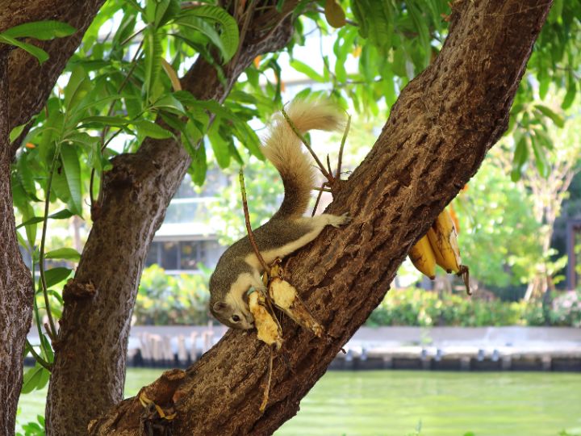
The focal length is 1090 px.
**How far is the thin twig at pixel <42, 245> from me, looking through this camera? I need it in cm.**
Roughly 138.4 cm.

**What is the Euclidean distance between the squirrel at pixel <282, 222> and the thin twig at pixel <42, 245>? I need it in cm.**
32.2 cm

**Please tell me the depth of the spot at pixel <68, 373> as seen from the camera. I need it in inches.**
Estimated at 57.8 in.

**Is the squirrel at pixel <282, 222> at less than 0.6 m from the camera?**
No.

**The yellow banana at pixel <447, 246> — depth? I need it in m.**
The camera is 1.278 m from the yellow banana at pixel <447, 246>.

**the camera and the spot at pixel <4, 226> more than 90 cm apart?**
Yes.

